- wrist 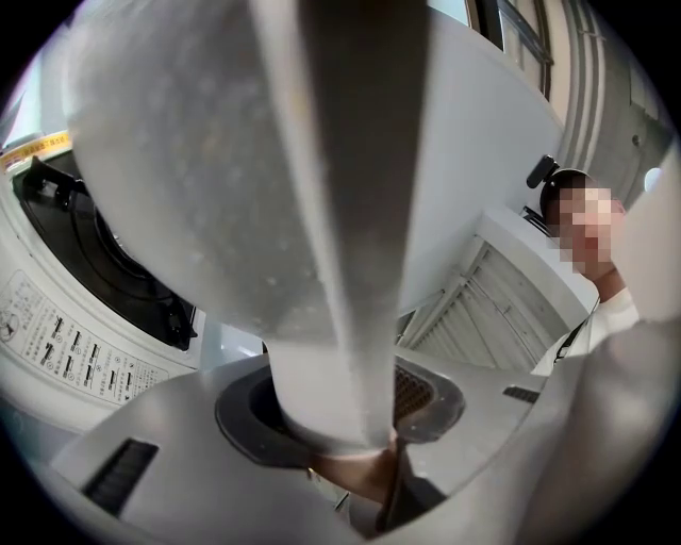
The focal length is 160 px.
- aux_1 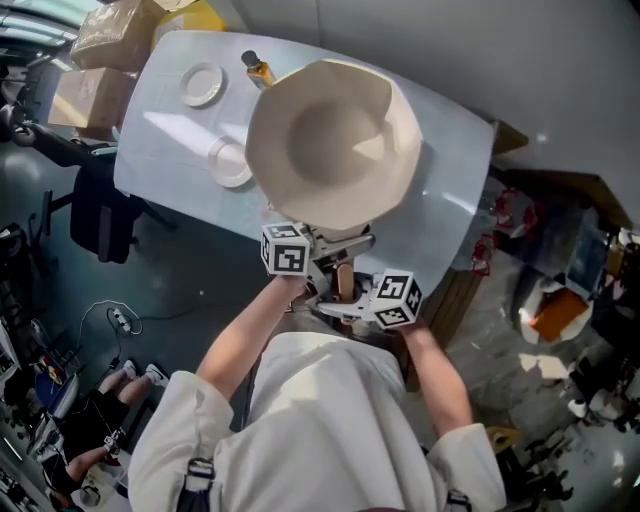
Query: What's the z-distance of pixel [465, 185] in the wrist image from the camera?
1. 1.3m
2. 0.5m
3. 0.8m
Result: 3
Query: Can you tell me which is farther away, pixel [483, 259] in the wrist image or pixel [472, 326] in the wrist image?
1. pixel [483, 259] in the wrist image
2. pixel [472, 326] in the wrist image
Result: 2
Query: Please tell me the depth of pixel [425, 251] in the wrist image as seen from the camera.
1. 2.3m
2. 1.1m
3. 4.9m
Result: 2
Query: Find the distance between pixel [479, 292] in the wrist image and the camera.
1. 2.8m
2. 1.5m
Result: 2
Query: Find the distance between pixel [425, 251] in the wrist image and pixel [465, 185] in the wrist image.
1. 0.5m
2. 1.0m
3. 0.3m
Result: 1
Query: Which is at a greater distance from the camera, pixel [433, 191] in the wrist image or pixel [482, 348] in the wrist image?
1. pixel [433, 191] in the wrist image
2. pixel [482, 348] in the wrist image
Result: 2
